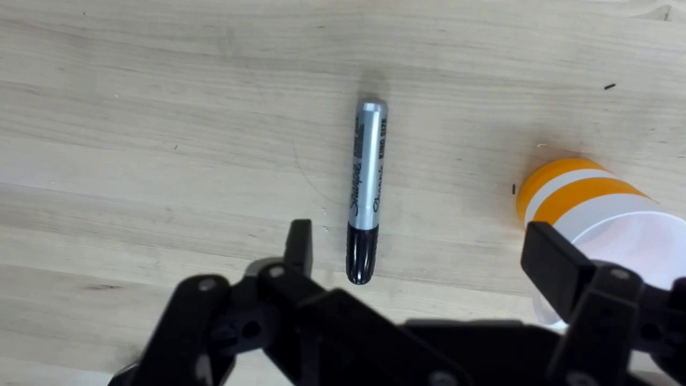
If I drew a straight line from the spot at <53, 324> to the marker at pixel <369, 177>, how long would it be, in mm?
356 millimeters.

If I drew a straight line from the spot at <311, 57> to the mug cup at pixel <579, 195>, how long would it be, in mm?
183 millimeters.

If I drew a straight line from the spot at <597, 284> to the spot at <509, 297>, how long would it be, in mm?
234 millimeters.

If I drew a straight line from the spot at <629, 196> to the spot at <452, 124>, how long would it be, in mm?
109 millimeters.

